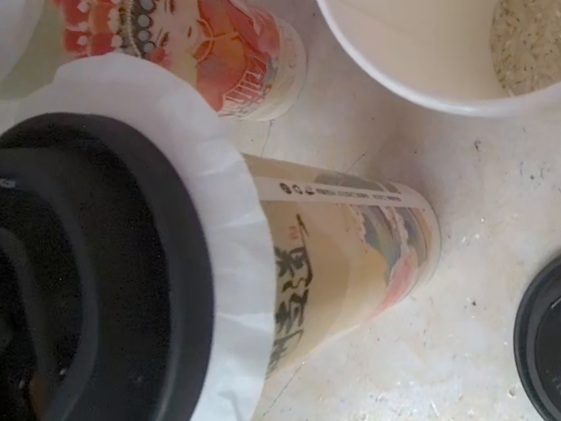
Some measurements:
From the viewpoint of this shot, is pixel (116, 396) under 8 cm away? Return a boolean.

False

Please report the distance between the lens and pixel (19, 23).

20.2 cm.

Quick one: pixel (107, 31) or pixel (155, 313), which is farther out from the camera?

Pixel (107, 31).

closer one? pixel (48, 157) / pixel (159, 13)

Pixel (48, 157).

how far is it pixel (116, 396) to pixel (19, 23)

11.9 cm.

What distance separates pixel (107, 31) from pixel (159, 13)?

2.4 cm.

